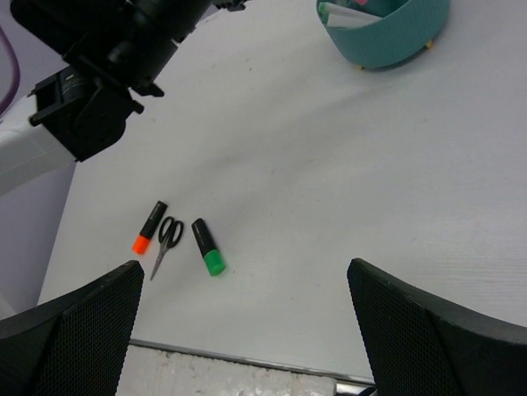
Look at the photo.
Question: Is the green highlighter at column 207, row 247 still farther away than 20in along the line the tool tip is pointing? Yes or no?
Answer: No

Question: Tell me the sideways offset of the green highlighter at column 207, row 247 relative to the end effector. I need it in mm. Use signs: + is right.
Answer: -61

